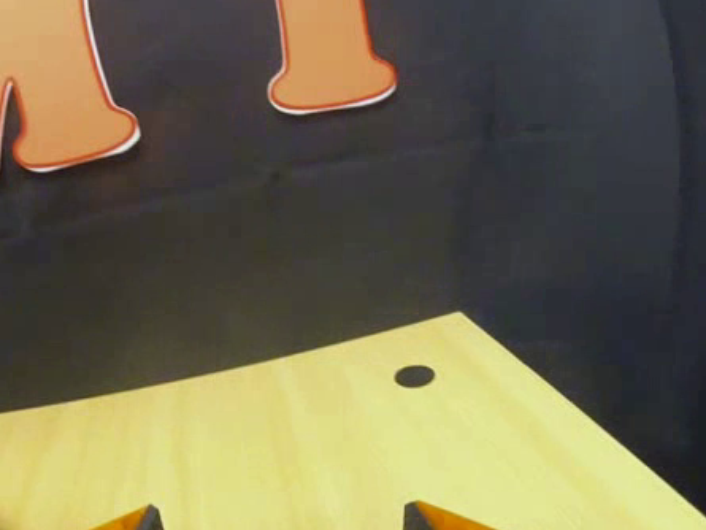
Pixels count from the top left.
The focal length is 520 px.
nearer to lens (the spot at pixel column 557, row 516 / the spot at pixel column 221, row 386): The spot at pixel column 557, row 516
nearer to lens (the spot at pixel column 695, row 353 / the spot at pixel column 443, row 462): The spot at pixel column 443, row 462
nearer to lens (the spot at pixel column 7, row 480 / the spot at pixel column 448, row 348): The spot at pixel column 7, row 480
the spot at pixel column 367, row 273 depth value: 71 centimetres
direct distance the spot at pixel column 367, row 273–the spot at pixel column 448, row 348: 16 centimetres
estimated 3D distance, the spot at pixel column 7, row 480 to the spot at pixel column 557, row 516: 63 centimetres
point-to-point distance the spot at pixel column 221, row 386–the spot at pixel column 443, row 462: 34 centimetres
